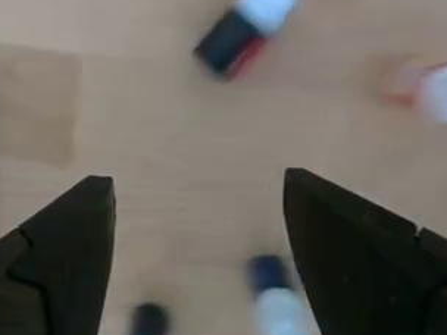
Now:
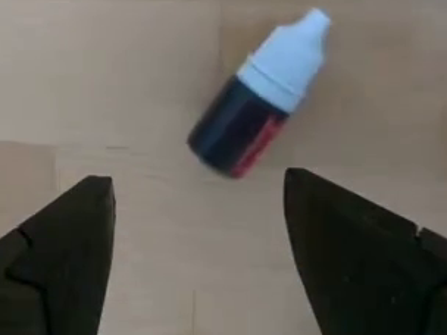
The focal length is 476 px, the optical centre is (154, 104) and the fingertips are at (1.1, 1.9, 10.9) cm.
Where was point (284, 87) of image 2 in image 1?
[267, 19]
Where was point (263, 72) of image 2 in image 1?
[253, 3]
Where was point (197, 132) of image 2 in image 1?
[200, 44]
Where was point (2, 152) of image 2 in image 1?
[35, 57]
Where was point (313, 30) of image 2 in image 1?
out of view
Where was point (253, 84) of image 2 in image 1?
[245, 11]
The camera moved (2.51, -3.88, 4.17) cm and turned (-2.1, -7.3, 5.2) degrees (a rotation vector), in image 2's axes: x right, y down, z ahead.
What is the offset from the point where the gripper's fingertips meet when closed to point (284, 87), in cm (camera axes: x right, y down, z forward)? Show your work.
Match in image 1: (267, 19)
Lens distortion: small
With the camera's turn undone = (267, 19) rotated by (2.1, 7.3, -5.2) degrees = (325, -16)
Parallax in y = -16 - 87 = -103 px
Pixels from centre = -16 - 104 = -120 px
Depth = (focal length * move down - pixels from centre * move ahead) / parallax = (476 * (-3.88) - (-120) * 4.17) / (-103) = (-1846.88 - (-500.4)) / (-103) = -1346.48 / (-103) = 13.1 cm
Right of the camera = (x - centre x) * depth / focal length = (284 - 154) * 13.1 / 476 = 3.6 cm
Down from the camera = (y - centre y) * depth / focal length = (87 - 104) * 13.1 / 476 = -0.5 cm
From the fingertips = (right, down, depth) - fingertips = (3.6, -0.5, 13.1) - (1.1, 1.9, 10.9) = (2.5, -2.4, 2.2) cm
Between the fingers? no
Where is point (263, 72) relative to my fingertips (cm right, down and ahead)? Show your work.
Match in image 1: (253, 3)
Lens distortion: small
With the camera's turn undone = (253, 3) rotated by (2.1, 7.3, -5.2) degrees = (309, -31)
Parallax in y = -31 - 72 = -103 px
Pixels from centre = -31 - 104 = -135 px
Depth = (focal length * move down - pixels from centre * move ahead) / parallax = (476 * (-3.88) - (-135) * 4.17) / (-103) = (-1846.88 - (-562.95)) / (-103) = -1283.93 / (-103) = 12.5 cm
Right of the camera = (x - centre x) * depth / focal length = (263 - 154) * 12.5 / 476 = 2.9 cm
Down from the camera = (y - centre y) * depth / focal length = (72 - 104) * 12.5 / 476 = -0.8 cm
From the fingertips = (right, down, depth) - fingertips = (2.9, -0.8, 12.5) - (1.1, 1.9, 10.9) = (1.8, -2.7, 1.6) cm
Between the fingers? no
